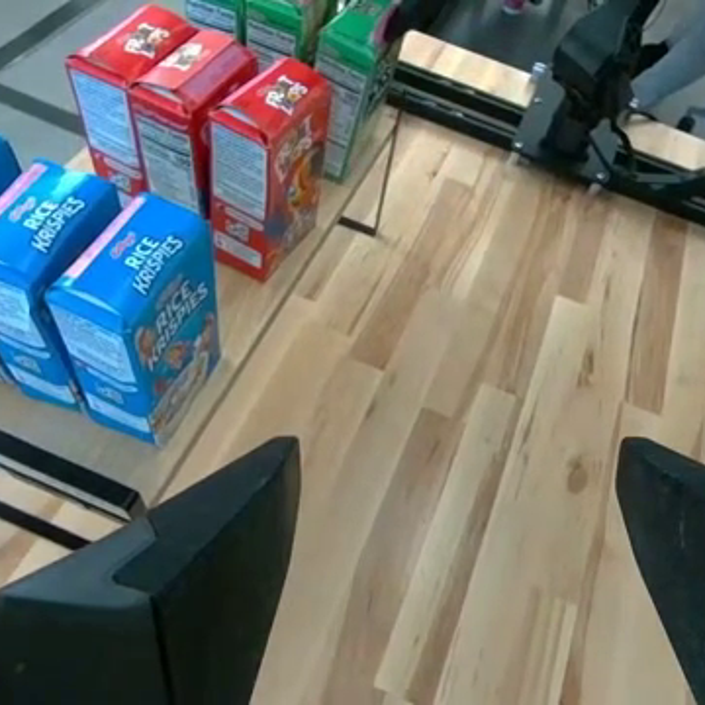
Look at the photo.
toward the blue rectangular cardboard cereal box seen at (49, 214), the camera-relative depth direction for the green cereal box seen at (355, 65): closer
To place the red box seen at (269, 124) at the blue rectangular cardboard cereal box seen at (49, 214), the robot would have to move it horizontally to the left in the image.
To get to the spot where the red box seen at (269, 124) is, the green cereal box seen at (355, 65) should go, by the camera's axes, 4 centimetres to the left, 7 centimetres down and 8 centimetres back.
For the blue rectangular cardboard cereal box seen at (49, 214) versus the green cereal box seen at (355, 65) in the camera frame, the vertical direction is down.
